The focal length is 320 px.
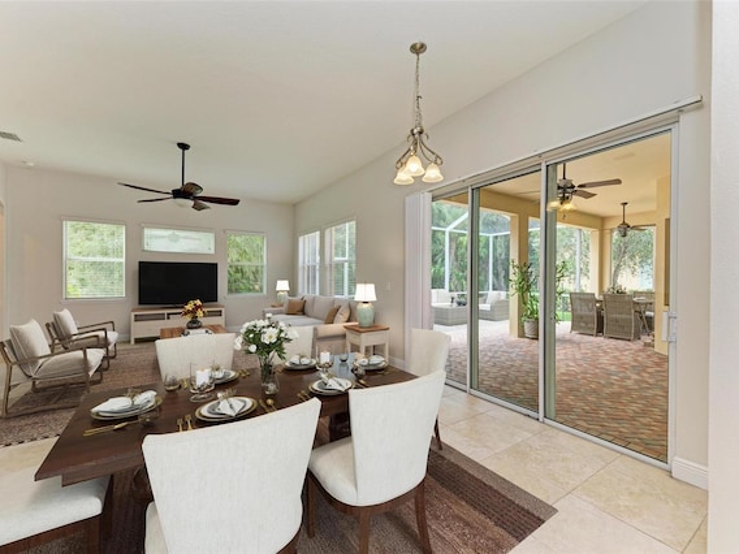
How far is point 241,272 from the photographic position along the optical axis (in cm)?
812

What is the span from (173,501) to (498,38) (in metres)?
3.38

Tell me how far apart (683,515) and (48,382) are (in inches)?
231

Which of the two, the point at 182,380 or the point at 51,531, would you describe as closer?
the point at 51,531

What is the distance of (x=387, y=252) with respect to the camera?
16.3 ft

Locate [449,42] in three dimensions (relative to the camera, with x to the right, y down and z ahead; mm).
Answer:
(640, -1875, 2579)

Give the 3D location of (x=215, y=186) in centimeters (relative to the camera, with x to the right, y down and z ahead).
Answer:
(-328, -193, 694)

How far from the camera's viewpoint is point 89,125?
415cm

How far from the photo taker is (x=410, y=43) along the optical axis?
8.53 feet

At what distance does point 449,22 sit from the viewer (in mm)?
2382

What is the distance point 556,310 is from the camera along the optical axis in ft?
9.83

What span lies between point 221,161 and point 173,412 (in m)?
4.84

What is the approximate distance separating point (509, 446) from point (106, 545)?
2.56 m

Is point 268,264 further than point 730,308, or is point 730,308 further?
point 268,264

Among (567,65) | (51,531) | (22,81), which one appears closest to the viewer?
(51,531)

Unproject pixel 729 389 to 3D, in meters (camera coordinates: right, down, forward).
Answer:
(1.43, 0.45, 1.27)

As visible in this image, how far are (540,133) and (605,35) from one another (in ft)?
2.44

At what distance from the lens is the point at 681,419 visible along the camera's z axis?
2.10 m

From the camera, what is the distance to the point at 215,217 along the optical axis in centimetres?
765

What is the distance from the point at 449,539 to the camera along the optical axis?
1.65 m

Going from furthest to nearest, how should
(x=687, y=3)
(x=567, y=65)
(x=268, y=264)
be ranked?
1. (x=268, y=264)
2. (x=567, y=65)
3. (x=687, y=3)

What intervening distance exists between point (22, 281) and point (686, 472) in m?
9.16

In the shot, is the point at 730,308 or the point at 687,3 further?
the point at 687,3
